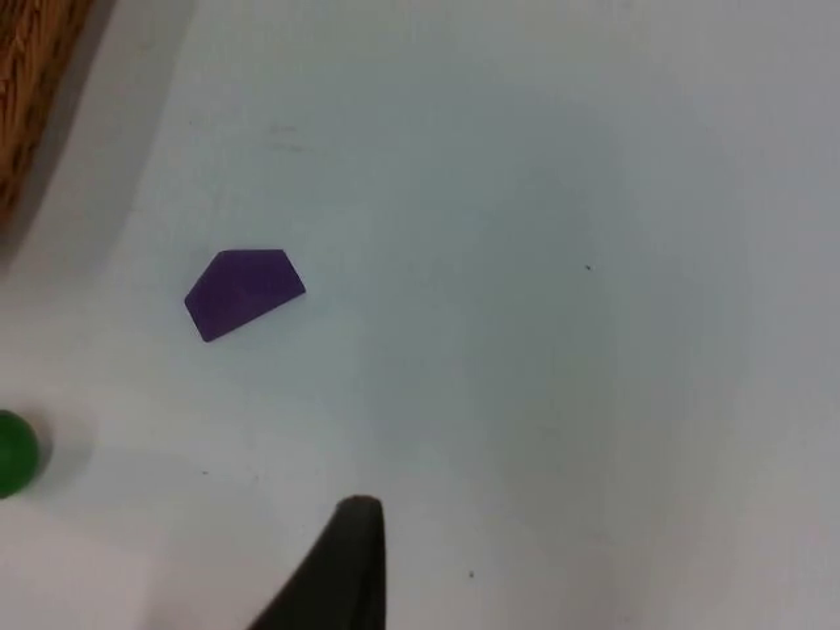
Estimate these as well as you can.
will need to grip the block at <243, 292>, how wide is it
0.037 meters
